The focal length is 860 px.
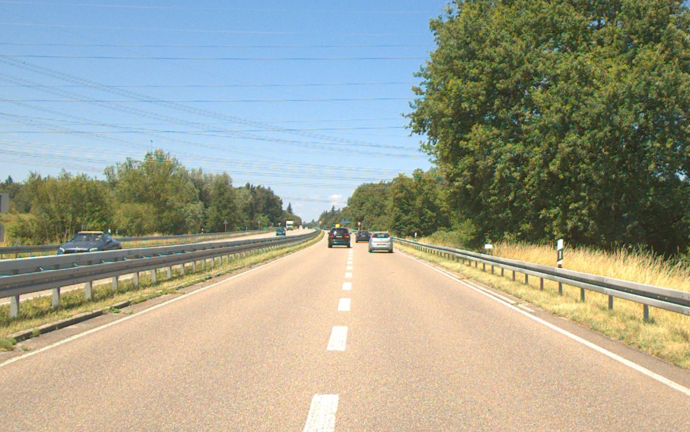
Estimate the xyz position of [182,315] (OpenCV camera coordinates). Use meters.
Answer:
(-2.93, 1.72, 15.91)

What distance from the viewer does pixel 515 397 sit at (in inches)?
316

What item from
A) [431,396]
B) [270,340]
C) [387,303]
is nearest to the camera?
[431,396]

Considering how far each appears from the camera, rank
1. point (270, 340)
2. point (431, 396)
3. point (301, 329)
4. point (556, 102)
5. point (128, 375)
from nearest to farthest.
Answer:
point (431, 396), point (128, 375), point (270, 340), point (301, 329), point (556, 102)

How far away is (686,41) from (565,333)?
27.8 meters

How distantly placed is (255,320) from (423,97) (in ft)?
109

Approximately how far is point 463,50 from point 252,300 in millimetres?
27886

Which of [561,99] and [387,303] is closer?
[387,303]

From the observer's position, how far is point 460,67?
43.1 metres

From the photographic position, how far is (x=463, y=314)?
16240 millimetres

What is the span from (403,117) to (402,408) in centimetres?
4640

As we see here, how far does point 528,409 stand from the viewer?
7.47 meters

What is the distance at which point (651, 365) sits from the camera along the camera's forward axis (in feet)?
32.8

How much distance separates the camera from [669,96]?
3434 centimetres

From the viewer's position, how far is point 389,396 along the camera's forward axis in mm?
8056

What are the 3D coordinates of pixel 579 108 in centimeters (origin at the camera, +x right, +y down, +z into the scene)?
(1028, -450, 3733)

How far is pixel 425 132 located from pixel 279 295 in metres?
35.6

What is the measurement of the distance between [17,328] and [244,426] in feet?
23.8

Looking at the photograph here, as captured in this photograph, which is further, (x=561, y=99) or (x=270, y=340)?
(x=561, y=99)

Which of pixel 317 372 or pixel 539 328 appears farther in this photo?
pixel 539 328

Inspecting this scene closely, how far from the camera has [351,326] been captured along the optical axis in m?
14.2

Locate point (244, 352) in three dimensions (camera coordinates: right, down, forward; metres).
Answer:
(-1.28, 1.66, 11.12)

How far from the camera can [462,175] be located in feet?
149
